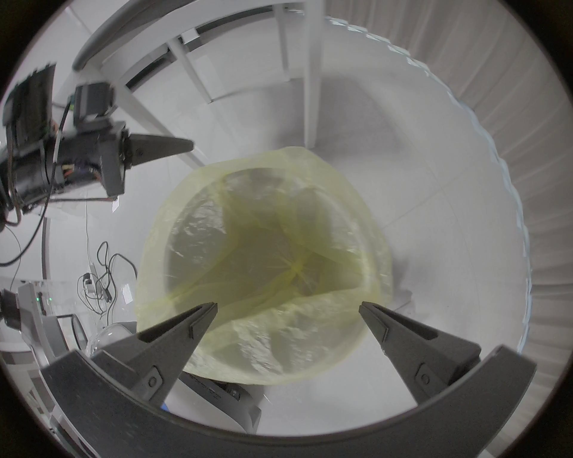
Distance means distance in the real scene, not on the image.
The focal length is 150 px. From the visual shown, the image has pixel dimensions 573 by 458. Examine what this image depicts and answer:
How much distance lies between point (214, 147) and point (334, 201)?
486 mm

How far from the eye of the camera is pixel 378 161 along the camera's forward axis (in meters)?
0.39

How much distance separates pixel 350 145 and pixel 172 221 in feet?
1.54

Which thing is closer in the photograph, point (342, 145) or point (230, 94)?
point (342, 145)

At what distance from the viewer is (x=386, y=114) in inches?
16.13

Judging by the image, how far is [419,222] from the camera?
1.150ft

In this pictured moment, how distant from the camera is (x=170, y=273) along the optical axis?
0.500 feet

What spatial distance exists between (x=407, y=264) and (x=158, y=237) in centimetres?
51.8

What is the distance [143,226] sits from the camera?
433mm

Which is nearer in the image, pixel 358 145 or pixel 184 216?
pixel 184 216

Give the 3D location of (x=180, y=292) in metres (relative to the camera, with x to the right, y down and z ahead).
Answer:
(-0.131, 0.078, 0.160)

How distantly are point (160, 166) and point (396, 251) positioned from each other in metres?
0.84

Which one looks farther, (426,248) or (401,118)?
(401,118)

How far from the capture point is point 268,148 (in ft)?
1.40

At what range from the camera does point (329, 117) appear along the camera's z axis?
0.42m

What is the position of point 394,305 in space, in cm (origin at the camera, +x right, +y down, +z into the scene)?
(28.4, 19.8, 32.8)

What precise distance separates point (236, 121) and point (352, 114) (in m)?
0.40

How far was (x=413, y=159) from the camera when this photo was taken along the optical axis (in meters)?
0.38

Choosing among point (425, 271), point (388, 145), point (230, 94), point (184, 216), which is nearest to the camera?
point (184, 216)

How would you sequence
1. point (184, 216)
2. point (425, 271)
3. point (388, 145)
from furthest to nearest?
point (388, 145) > point (425, 271) > point (184, 216)

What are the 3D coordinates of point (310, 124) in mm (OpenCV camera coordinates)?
(57, -250, 322)

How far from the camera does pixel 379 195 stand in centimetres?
37.4
